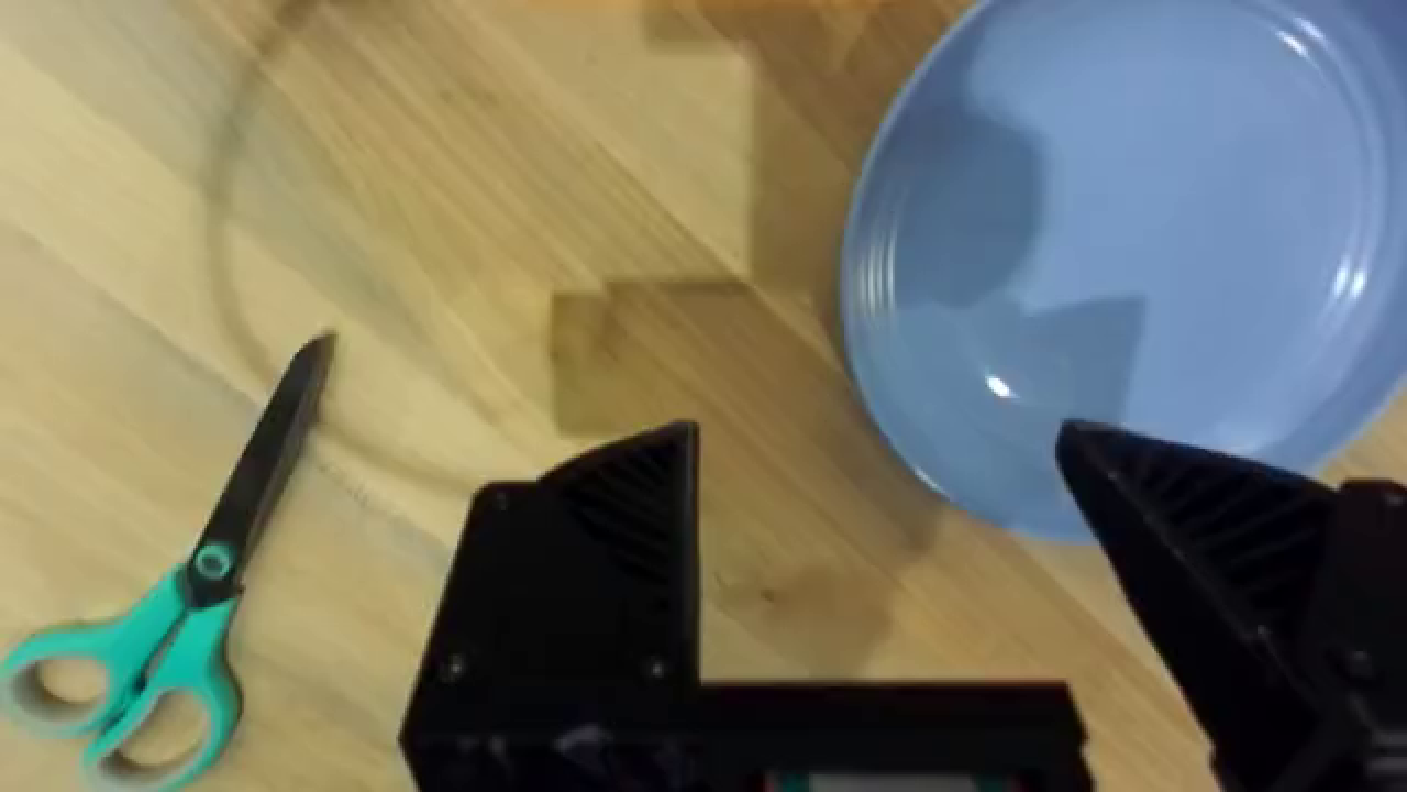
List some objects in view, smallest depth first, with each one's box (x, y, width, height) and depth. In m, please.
1. blue plate: [840, 0, 567, 541]; 0.247 m
2. teal handled scissors: [0, 334, 332, 458]; 0.289 m

